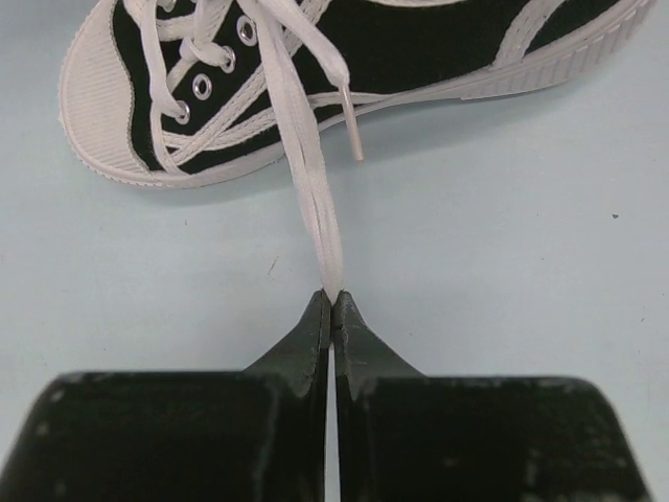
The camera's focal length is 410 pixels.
Q: How far does point column 37, row 235 lie from the point of view of this shot?
A: The depth is 0.254 m.
Q: How far does point column 469, row 224 lie from the point of view of this shot?
A: Maybe 0.181 m.
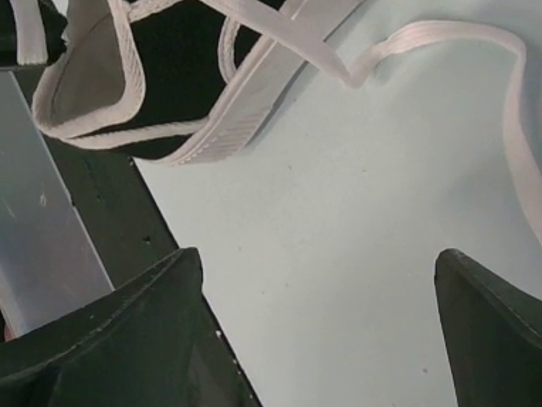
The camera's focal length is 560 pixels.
Q: How far does point column 170, row 6 lie from the point of view of this shot?
A: The depth is 0.190 m.
Q: How far does point column 514, row 177 lie from the point of view of this shot?
A: Maybe 0.179 m.
